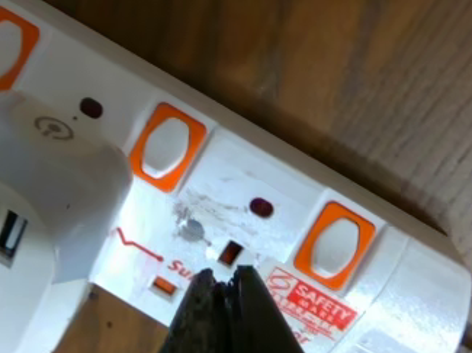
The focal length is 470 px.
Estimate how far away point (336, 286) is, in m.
0.132
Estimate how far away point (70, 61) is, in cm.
13.3
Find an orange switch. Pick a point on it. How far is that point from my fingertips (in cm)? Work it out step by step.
Where the fingertips would meet: pixel (209, 310), depth ≈ 9.5 cm
Orange switch: pixel (333, 250), depth ≈ 13.1 cm
Forward = object depth - fingertip depth = 13.1 - 9.5 = 3.6 cm
Right of the fingertips ≈ 3.4 cm
Down from the fingertips ≈ -0.3 cm
Straight-line distance = √(forward² + right² + down²) = √(3.6² + 3.4² + (-0.3)²) = 5.0 cm
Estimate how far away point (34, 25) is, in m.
0.133
